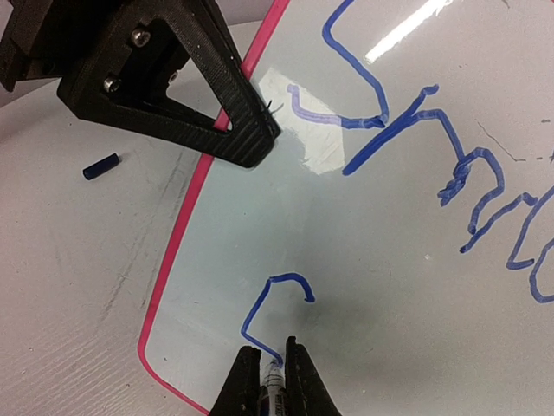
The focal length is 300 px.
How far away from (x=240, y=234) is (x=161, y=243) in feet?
0.524

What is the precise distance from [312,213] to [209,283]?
6.4 centimetres

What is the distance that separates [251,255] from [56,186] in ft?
0.880

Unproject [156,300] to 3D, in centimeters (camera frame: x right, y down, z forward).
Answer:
(-6.7, 5.4, 16.1)

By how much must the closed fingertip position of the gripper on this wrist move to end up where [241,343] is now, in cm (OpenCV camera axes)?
(-1.8, 2.2, 5.6)

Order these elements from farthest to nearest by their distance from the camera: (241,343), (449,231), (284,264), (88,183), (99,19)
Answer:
1. (88,183)
2. (241,343)
3. (284,264)
4. (449,231)
5. (99,19)

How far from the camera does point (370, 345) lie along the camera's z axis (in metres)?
0.126

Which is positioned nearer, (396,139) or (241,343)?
(396,139)

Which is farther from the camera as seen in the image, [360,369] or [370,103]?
[360,369]

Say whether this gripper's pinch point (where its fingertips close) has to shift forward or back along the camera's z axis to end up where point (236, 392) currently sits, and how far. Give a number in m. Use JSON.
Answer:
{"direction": "back", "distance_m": 0.030}

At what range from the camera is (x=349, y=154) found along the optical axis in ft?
0.355

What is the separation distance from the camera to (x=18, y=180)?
261 millimetres

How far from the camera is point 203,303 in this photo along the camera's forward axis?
15.0 cm

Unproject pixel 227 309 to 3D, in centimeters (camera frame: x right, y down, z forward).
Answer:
(-2.2, 5.2, 14.6)

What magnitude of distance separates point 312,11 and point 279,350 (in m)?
0.157

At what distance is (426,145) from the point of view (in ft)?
0.322

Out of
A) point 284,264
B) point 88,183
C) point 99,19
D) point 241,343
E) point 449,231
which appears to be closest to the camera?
point 99,19

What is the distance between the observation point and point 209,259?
140mm

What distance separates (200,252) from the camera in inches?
5.56

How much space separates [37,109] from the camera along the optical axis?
324mm

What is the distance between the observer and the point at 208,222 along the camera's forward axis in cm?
13.5

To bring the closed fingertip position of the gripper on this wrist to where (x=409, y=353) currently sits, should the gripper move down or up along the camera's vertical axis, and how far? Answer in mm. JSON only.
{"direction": "down", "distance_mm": 18}

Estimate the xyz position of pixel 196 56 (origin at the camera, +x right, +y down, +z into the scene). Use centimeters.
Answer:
(-2.6, -5.3, 9.3)

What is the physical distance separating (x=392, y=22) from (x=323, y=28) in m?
0.027

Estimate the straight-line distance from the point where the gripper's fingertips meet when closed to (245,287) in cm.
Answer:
4.9

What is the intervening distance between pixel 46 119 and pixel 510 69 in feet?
1.542

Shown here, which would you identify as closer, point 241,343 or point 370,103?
point 370,103
